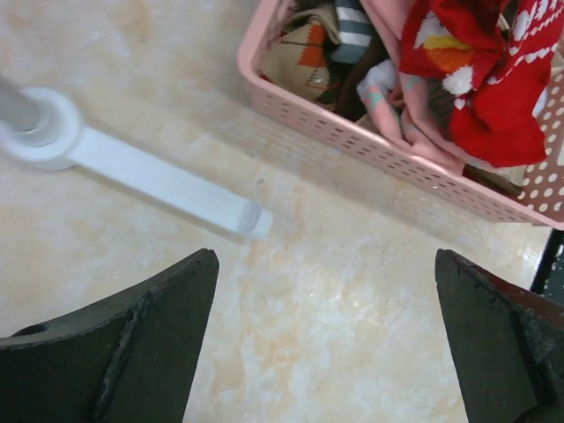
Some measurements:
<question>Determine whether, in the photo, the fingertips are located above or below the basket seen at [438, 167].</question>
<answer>below</answer>
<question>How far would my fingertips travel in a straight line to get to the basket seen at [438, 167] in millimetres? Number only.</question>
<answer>168</answer>
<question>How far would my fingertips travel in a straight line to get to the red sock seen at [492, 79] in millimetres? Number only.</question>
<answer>173</answer>
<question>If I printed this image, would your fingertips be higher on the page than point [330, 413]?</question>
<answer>yes</answer>
